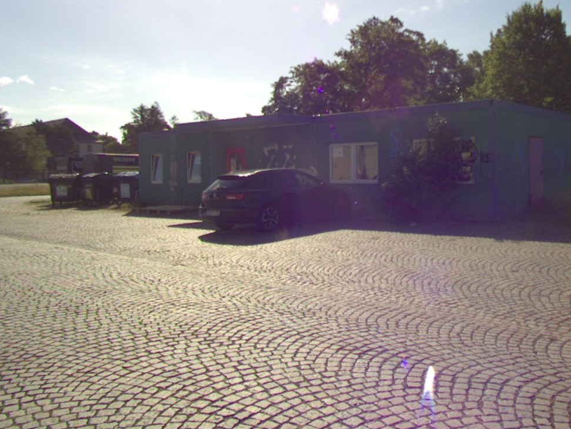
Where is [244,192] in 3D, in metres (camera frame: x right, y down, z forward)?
(-0.93, -0.50, 13.54)

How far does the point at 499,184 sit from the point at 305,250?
5653 millimetres

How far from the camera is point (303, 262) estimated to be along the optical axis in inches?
398

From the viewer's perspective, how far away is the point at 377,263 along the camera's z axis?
965cm

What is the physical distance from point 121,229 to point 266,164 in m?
4.92

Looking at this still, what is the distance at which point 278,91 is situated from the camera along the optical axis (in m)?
46.0

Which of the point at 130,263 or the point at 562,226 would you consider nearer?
the point at 130,263

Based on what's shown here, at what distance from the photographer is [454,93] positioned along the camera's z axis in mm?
70012

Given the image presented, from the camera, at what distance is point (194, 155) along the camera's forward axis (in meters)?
22.2

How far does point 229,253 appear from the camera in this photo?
1165 centimetres

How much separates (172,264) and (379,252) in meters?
3.66

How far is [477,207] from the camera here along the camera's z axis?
14188 millimetres

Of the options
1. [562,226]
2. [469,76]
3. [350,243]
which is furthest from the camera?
[469,76]

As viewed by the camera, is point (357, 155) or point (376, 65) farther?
point (376, 65)

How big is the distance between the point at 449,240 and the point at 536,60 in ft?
104

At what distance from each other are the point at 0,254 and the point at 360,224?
844 centimetres

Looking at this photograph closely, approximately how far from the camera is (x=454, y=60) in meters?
71.5

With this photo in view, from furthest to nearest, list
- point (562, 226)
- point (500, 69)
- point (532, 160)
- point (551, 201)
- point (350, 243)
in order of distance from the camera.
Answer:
point (500, 69)
point (551, 201)
point (532, 160)
point (562, 226)
point (350, 243)

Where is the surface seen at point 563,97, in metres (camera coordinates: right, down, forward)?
(17.82, -7.21, 35.45)

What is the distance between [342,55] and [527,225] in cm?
3322

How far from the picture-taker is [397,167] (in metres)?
15.8

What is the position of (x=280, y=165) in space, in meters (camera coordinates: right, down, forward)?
(-0.14, -1.55, 19.02)

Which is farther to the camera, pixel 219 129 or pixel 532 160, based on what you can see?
pixel 219 129
